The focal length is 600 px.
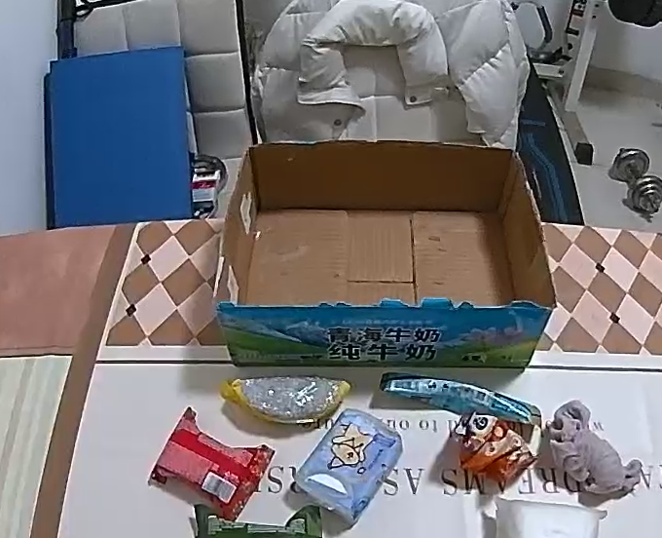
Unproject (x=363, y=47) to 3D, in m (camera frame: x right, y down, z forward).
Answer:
(0.063, -0.472, 1.207)

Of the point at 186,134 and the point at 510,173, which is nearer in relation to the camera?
the point at 510,173

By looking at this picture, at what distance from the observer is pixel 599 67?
7.742 ft

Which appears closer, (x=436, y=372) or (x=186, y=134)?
(x=436, y=372)

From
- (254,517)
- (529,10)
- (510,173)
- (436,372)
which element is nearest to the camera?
(254,517)

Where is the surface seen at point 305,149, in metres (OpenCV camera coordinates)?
(-0.032, -0.148, 0.729)

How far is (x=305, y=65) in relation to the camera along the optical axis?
1.191 metres

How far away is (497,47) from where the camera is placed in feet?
3.980

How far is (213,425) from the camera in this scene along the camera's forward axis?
1.962 ft

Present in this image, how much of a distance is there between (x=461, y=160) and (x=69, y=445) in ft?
1.861

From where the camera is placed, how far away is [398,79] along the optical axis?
1278 millimetres

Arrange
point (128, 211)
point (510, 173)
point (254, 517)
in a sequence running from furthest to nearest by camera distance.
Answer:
point (128, 211)
point (510, 173)
point (254, 517)

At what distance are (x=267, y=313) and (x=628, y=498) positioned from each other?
41.3 centimetres

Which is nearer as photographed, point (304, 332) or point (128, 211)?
point (304, 332)

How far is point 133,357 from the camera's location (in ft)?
2.159

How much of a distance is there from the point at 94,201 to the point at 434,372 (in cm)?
82.5

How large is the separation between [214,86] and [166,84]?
12.6 cm

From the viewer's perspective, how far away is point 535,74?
2097 millimetres

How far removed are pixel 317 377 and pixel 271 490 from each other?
124 mm

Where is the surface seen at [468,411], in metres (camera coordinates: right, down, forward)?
(0.143, 0.145, 0.595)

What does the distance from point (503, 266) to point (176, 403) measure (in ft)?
1.382

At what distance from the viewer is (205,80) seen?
4.145ft

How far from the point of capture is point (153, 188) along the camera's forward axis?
1.167 metres
